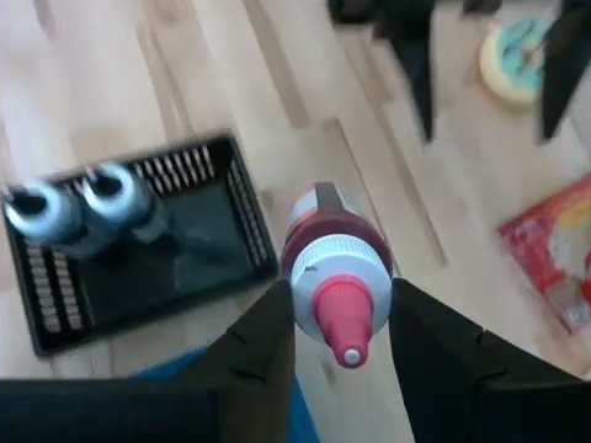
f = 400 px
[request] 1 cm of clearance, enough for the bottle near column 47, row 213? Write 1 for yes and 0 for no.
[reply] 0
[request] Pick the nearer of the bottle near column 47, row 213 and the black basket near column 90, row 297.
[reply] The bottle is nearer.
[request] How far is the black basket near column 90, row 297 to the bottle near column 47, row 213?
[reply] Around 10.3 cm, point to point.
